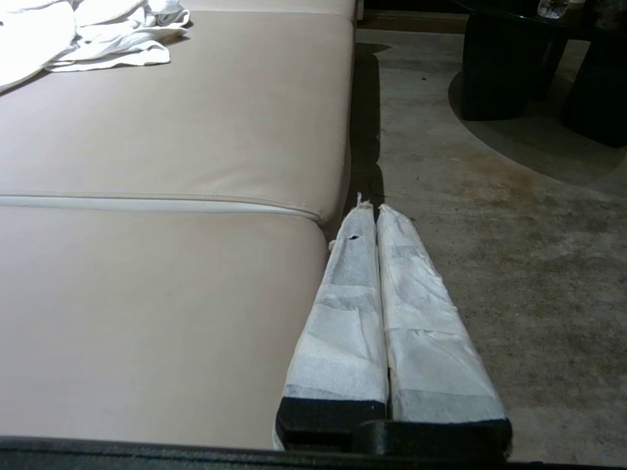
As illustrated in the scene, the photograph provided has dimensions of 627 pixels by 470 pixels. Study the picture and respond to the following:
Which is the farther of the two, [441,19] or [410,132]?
[441,19]

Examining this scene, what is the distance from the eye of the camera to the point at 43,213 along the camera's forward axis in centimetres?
48.8

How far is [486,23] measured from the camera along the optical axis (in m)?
1.248

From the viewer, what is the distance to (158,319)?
37.6 centimetres

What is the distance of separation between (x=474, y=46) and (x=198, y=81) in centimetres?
98.7

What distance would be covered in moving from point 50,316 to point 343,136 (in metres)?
0.427

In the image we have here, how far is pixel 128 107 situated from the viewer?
2.165ft

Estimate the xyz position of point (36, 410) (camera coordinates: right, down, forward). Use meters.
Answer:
(-0.203, 0.129, 0.317)

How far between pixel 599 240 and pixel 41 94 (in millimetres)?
1244

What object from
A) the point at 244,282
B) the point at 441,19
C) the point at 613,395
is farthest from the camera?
the point at 441,19

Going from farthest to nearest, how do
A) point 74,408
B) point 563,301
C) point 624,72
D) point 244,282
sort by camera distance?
1. point 624,72
2. point 563,301
3. point 244,282
4. point 74,408

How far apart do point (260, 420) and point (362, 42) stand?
2045mm

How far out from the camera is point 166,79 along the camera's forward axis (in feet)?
2.381

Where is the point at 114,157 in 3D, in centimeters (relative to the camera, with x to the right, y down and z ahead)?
(-26.1, -10.1, 57.0)

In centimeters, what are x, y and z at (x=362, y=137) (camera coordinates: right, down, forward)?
(16.6, -32.7, 141.9)

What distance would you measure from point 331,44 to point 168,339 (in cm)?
70.6

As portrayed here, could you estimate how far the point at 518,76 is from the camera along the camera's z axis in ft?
4.477

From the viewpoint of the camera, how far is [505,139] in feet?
4.588

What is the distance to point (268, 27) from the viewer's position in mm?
927

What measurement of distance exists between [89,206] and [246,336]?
271 millimetres

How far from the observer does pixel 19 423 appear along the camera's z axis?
311 millimetres

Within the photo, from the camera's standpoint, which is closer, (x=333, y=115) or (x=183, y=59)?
(x=333, y=115)

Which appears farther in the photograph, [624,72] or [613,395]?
[624,72]
